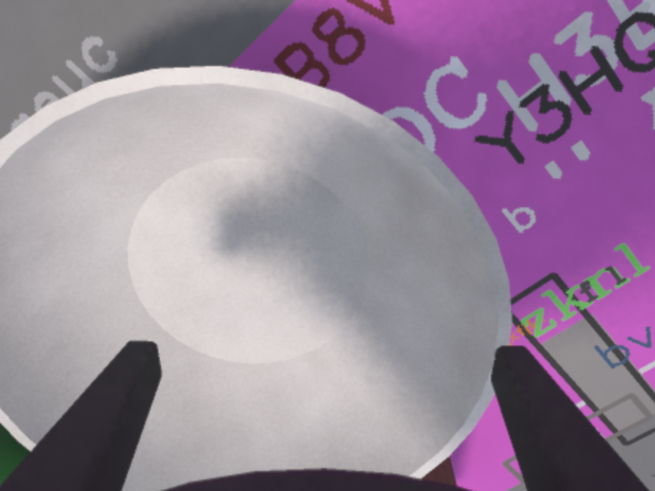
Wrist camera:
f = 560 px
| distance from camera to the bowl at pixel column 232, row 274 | 16 cm |
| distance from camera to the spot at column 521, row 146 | 15 cm |
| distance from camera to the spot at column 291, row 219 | 15 cm |
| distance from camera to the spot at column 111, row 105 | 11 cm |
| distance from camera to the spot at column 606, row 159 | 15 cm |
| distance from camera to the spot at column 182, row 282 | 16 cm |
